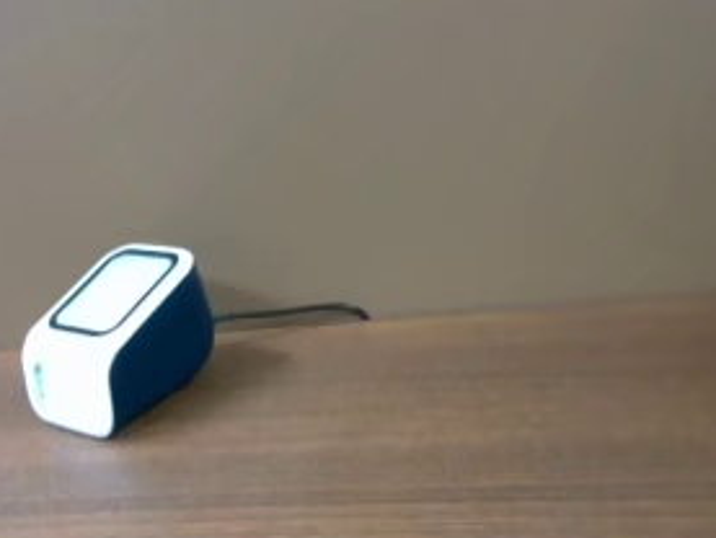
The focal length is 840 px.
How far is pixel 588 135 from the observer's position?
563 millimetres

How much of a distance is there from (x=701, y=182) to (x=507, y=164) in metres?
0.131

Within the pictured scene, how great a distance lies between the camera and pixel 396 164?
59.4cm

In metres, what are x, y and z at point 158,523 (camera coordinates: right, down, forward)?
(-0.105, 0.136, 0.442)

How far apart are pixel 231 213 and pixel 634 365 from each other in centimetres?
30.9

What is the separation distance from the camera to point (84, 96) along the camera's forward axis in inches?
24.27

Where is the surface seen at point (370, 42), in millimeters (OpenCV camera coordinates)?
(10, -148, 565)

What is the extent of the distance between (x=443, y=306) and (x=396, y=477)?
0.697 feet

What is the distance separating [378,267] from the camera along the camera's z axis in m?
0.630

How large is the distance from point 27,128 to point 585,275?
422 millimetres

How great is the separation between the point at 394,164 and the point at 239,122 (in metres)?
0.113

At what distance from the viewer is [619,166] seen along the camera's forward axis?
0.568m

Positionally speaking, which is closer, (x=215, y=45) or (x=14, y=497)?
(x=14, y=497)

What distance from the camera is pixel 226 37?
58.1 centimetres

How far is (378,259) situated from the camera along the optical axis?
2.055 feet

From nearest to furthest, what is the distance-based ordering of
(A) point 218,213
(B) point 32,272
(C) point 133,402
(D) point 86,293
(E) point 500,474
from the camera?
(E) point 500,474, (C) point 133,402, (D) point 86,293, (A) point 218,213, (B) point 32,272

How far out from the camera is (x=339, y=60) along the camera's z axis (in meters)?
0.574

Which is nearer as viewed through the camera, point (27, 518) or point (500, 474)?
point (500, 474)

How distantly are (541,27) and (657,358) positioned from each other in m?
0.222

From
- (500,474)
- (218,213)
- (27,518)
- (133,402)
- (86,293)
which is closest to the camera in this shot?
(500,474)

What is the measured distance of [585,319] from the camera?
22.96 inches

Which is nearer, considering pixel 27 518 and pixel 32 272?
pixel 27 518

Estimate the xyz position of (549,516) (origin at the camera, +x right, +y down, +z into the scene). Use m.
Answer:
(0.092, 0.119, 0.391)
